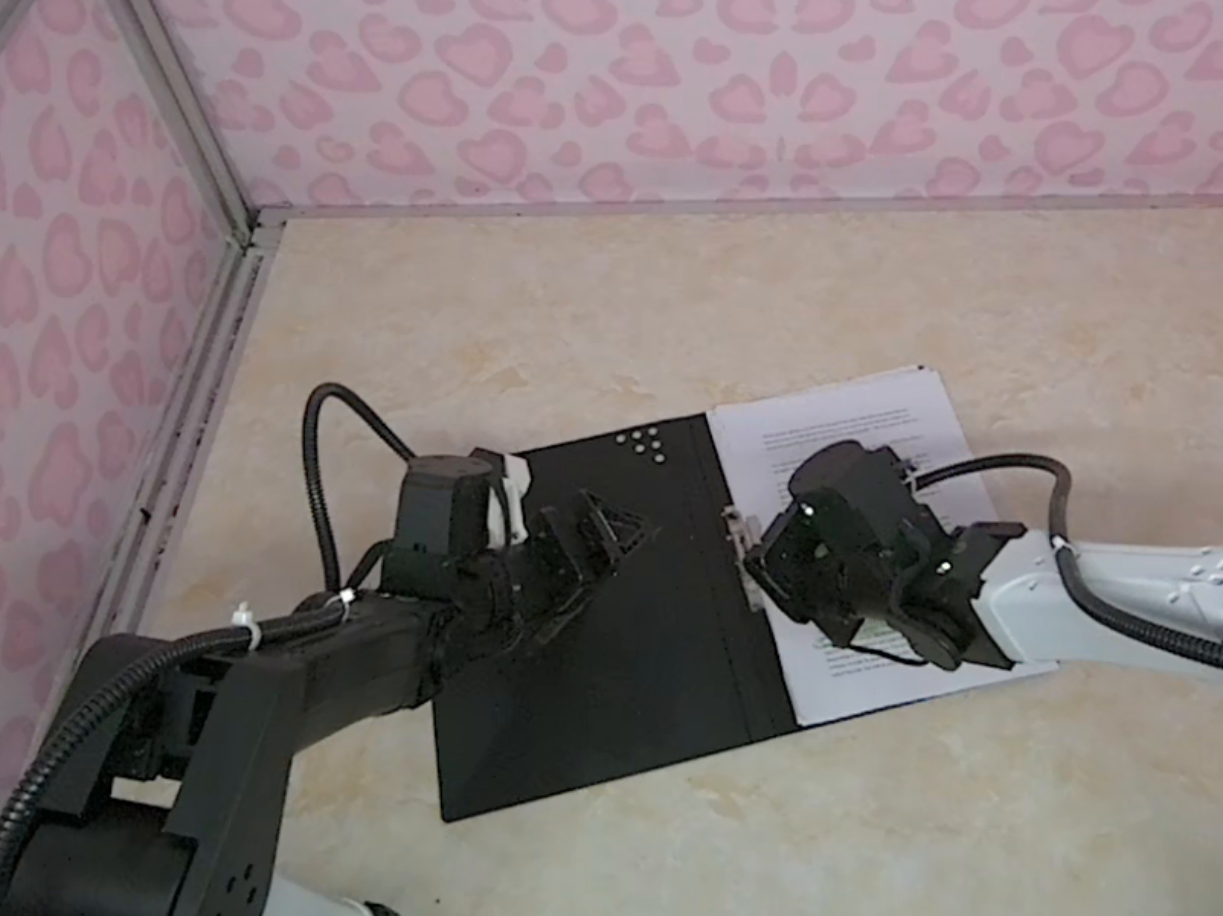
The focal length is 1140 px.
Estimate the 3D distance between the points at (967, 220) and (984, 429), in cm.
27.2
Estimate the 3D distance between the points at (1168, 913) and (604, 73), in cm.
85.9
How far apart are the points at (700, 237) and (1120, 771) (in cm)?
64.0
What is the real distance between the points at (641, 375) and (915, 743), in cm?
41.3
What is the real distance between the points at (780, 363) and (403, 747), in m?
0.472
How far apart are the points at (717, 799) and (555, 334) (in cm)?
47.1
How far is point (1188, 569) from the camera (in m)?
0.557
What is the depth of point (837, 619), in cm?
83.7
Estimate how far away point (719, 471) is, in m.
1.024
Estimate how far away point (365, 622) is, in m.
0.637
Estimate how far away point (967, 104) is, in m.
1.177
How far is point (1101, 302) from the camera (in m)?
1.158
